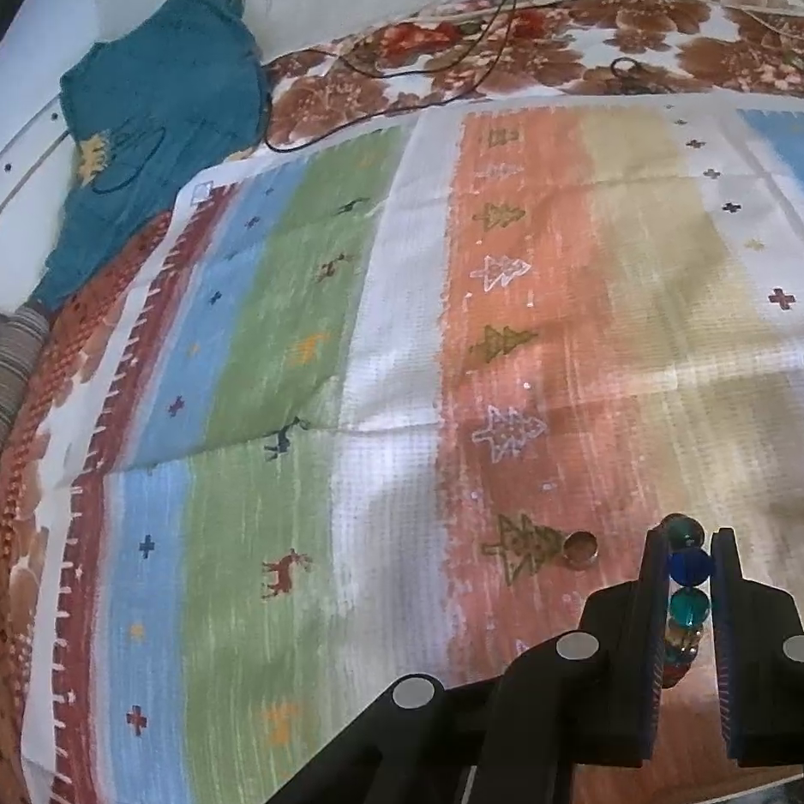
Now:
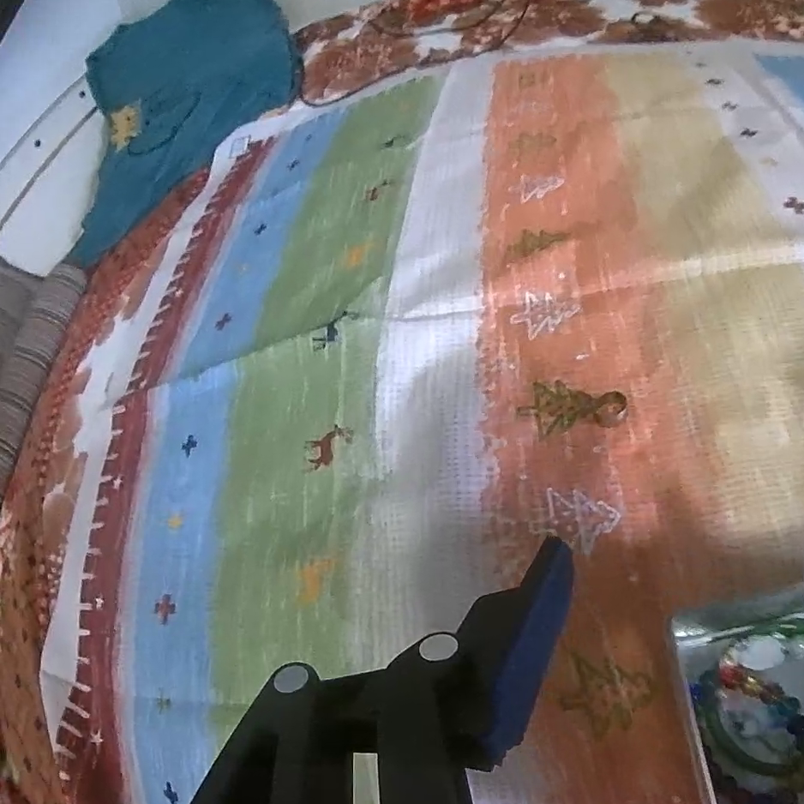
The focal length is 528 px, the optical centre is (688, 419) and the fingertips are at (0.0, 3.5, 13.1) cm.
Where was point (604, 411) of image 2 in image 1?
[574, 553]
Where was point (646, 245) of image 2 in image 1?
[620, 349]
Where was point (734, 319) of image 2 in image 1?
[715, 443]
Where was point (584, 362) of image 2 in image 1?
[551, 493]
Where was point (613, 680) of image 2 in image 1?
out of view
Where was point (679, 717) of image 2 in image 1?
out of view
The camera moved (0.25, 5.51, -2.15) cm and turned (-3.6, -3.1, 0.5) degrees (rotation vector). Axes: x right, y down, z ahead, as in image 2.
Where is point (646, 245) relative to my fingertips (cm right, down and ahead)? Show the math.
Match in image 1: (620, 349)
Lens distortion: too large to triangulate
Depth ≈ 34.1 cm
Right of the camera ≈ -2.8 cm
Down from the camera ≈ -11.7 cm
Offset = (right, down, depth) − fingertips = (-2.8, -11.7, 34.1) − (0.0, 3.5, 13.1) = (-2.8, -15.2, 21.0) cm
Would the fingertips close on that exact spot? no
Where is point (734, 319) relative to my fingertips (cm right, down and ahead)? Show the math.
Match in image 1: (715, 443)
Lens distortion: small
Corrected for the turn = (715, 443) rotated by (3.6, 3.1, -0.5) degrees = (744, 409)
Parallax in y = 409 − 319 = 90 px
Pixels from centre = 409 − 419 = -10 px
Depth = (focal length × move down − pixels from centre × move ahead) ÷ parallax = (528 × 5.51 − (-10) × (-2.15)) ÷ 90 = (2909.28 − 21.5) ÷ 90 = 2887.78 ÷ 90 = 32.1 cm
Right of the camera = (x − centre x) × depth ÷ focal length = (734 − 688) × 32.1 ÷ 528 = 2.8 cm
Down from the camera = (y − centre y) × depth ÷ focal length = (319 − 419) × 32.1 ÷ 528 = -6.1 cm
Offset = (right, down, depth) − fingertips = (2.8, -6.1, 32.1) − (0.0, 3.5, 13.1) = (2.8, -9.6, 19.0) cm
Would the fingertips close on that exact spot? no
